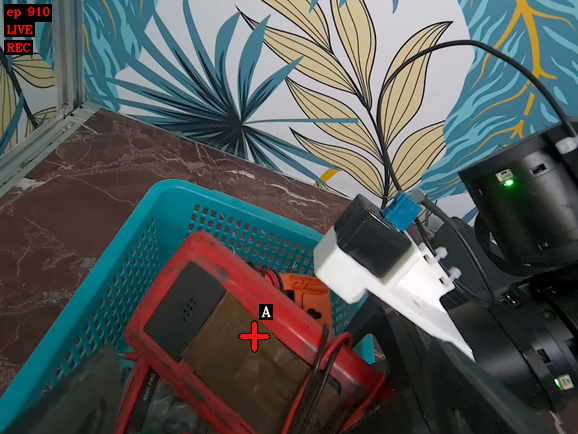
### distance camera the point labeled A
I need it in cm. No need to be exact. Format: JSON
{"estimate_cm": 21}

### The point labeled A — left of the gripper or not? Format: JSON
{"estimate": true}

